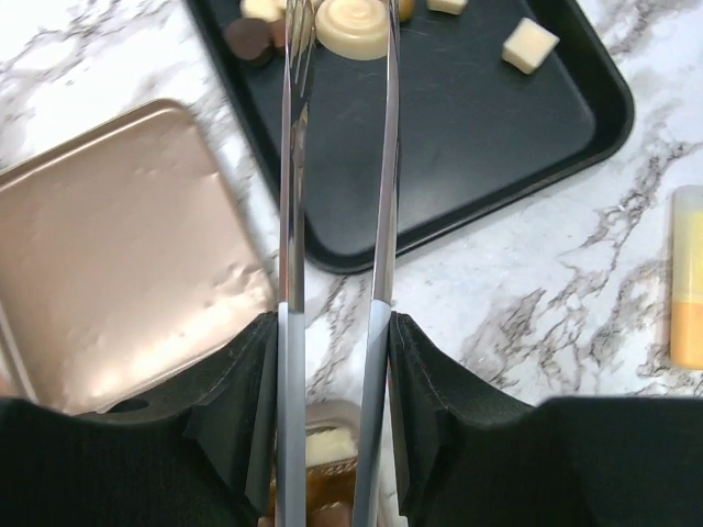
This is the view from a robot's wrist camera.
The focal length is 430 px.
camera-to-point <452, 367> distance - 9cm
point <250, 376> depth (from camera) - 9cm
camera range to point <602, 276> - 29cm
